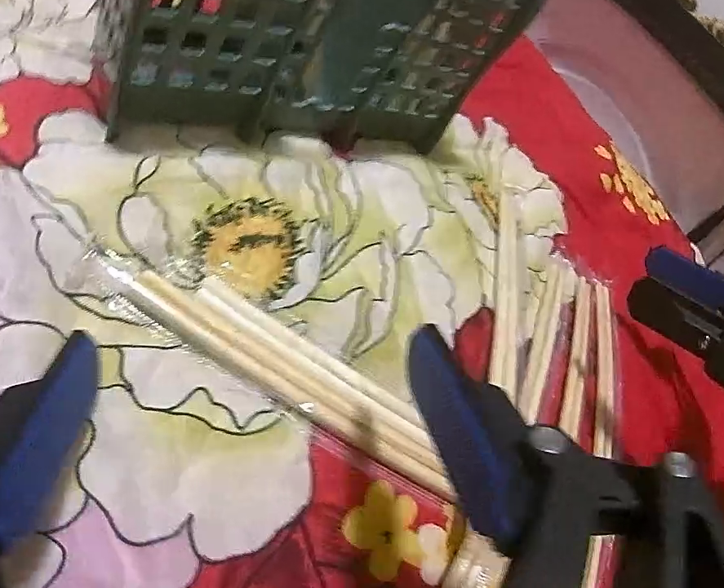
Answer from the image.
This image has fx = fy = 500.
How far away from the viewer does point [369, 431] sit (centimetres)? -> 14.8 cm
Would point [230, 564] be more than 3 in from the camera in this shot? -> yes
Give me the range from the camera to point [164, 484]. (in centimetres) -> 10.9 cm
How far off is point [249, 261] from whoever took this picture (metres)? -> 0.155 m
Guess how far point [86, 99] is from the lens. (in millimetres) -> 158 mm
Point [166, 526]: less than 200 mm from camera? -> yes
